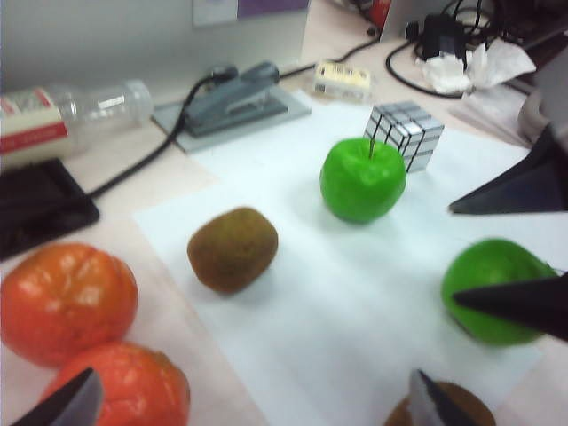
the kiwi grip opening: 68 mm
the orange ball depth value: 221 mm
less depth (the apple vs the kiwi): The kiwi
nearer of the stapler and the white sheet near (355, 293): The white sheet
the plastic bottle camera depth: 362 mm
